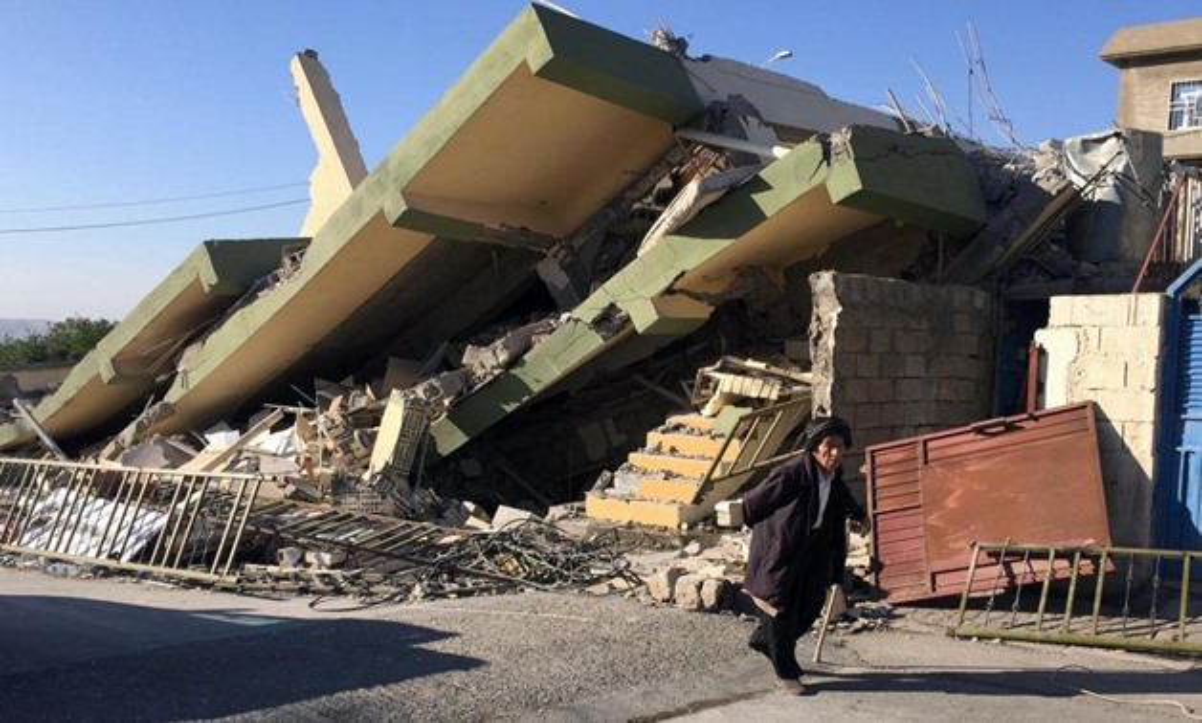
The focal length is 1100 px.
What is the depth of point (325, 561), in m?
8.852
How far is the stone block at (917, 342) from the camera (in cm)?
1006.2
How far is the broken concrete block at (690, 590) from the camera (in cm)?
702.3
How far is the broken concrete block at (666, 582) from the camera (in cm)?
716.0
